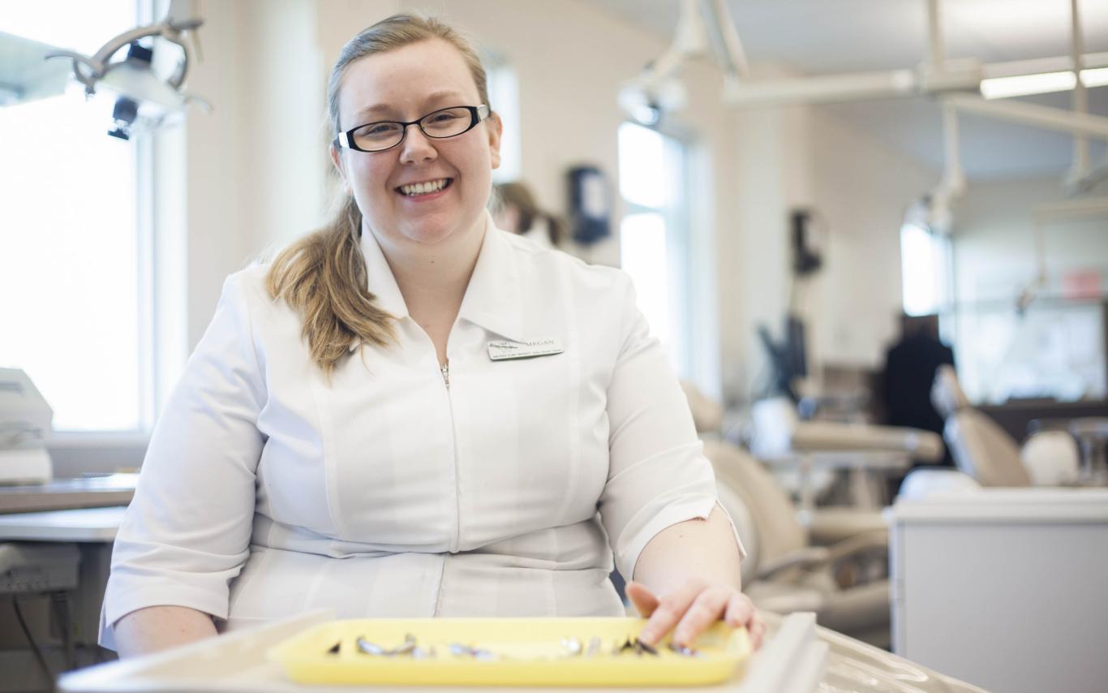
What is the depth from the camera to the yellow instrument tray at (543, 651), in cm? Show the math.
Edges: (272, 651), (753, 651)
Actual span across the view ~ 27.3 cm
Apparent span = 753 - 272 = 481 px
Focal length ~ 1070 px
Distance from the camera = focal length * actual span / apparent span = 1070 * 27.3 / 481 = 60.7 cm
